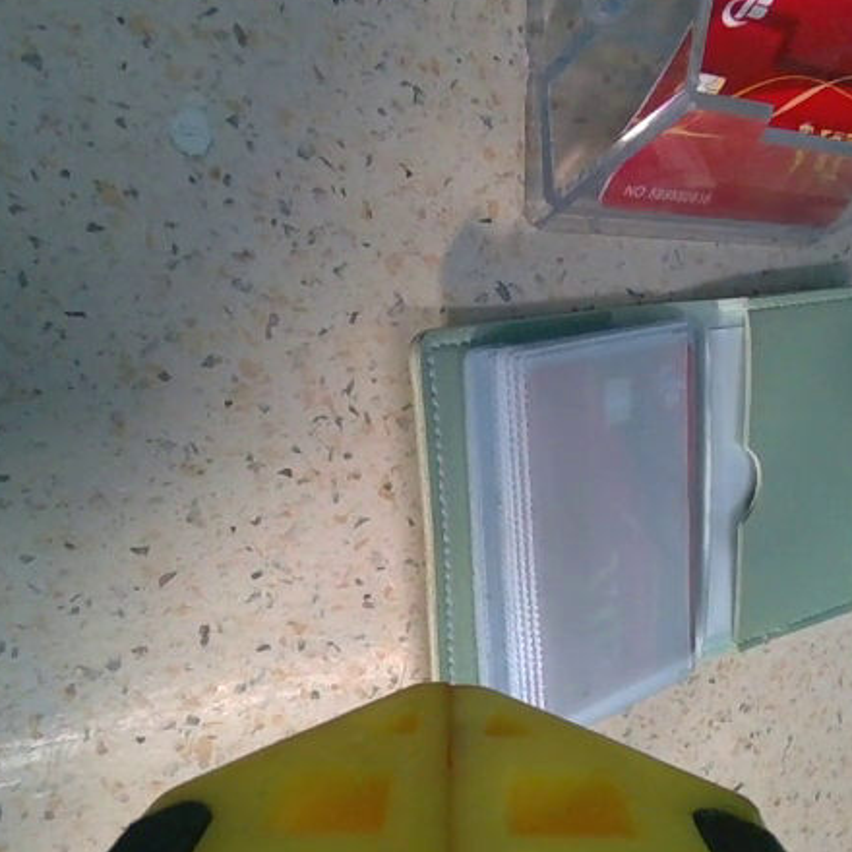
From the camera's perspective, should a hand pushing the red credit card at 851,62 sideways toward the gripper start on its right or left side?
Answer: right
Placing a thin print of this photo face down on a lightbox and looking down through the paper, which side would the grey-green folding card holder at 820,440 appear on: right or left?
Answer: left
